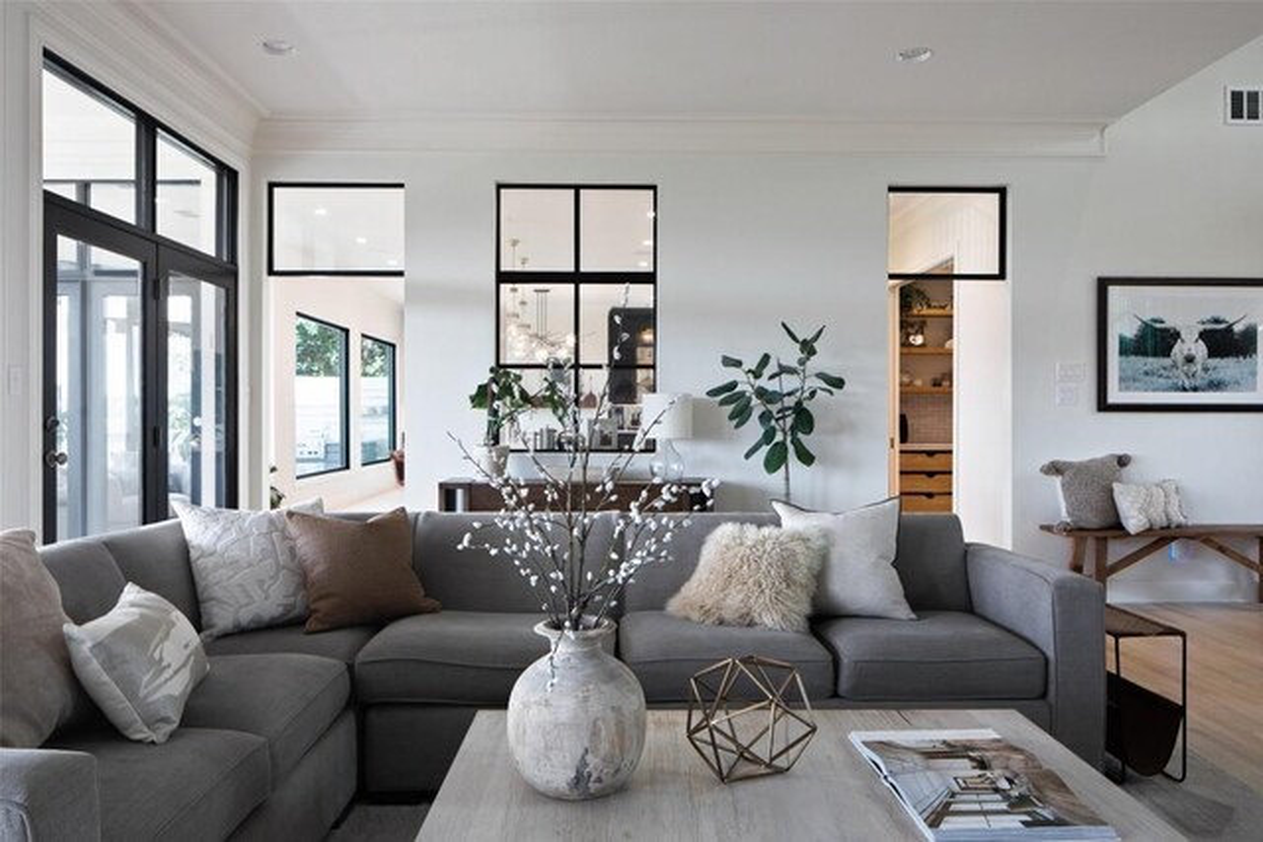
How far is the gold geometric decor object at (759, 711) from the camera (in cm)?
176.4
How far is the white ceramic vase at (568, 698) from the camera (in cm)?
152.8
